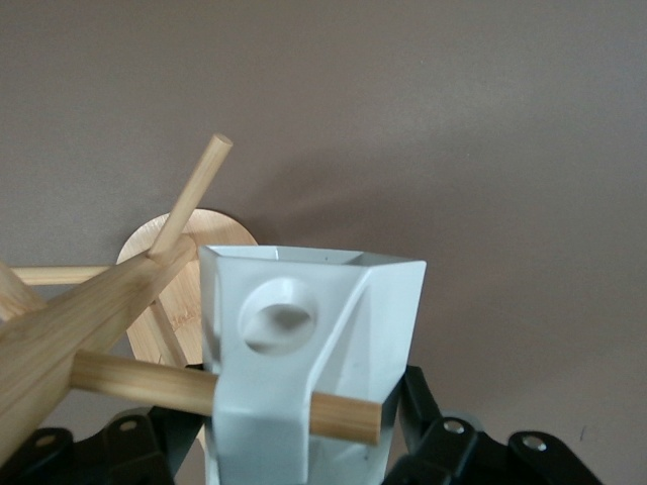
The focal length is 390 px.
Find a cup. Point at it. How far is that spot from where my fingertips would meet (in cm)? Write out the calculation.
Where the fingertips would meet: at (302, 394), depth ≈ 16.4 cm
Cup: at (379, 314), depth ≈ 12.2 cm
Forward = object depth - fingertip depth = 12.2 - 16.4 = -4.2 cm
Right of the fingertips ≈ 2.7 cm
Down from the fingertips ≈ -4.1 cm
Distance = sqrt(forward^2 + right^2 + down^2) = sqrt((-4.2)^2 + 2.7^2 + (-4.1)^2) = 6.5 cm
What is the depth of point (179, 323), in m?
0.343
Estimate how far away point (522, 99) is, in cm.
39.4
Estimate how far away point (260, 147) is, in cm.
34.9
